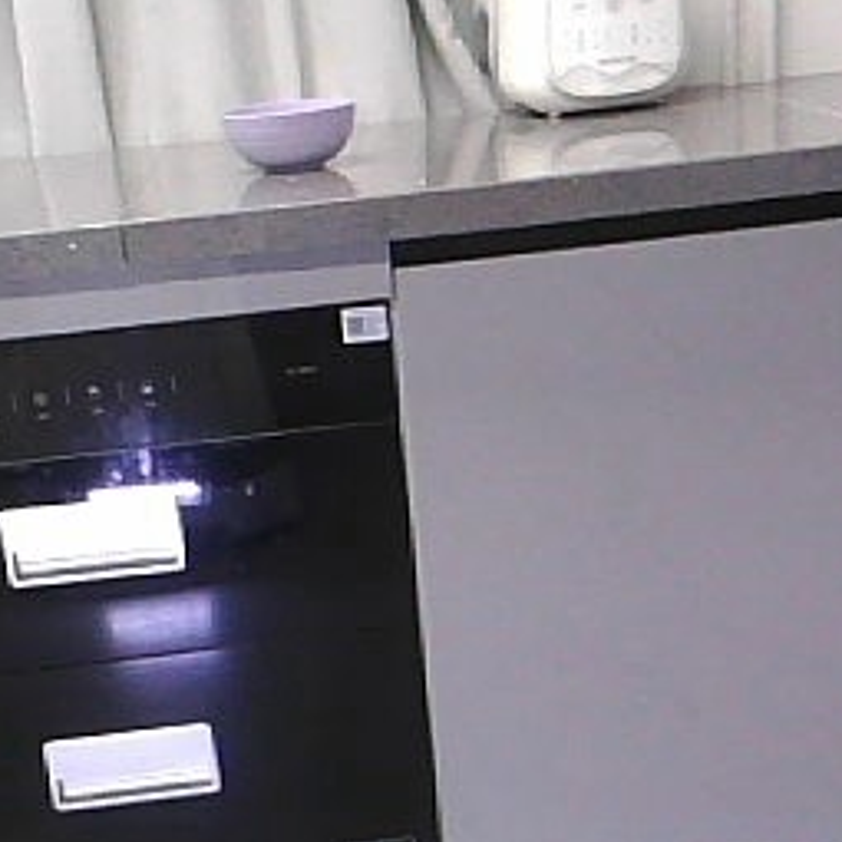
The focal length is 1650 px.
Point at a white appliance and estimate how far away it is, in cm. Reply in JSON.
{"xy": [589, 31], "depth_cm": 175.7}
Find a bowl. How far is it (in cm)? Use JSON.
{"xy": [288, 137], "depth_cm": 155.5}
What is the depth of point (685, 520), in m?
1.544
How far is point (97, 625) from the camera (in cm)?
154.5
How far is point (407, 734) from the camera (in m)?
1.618
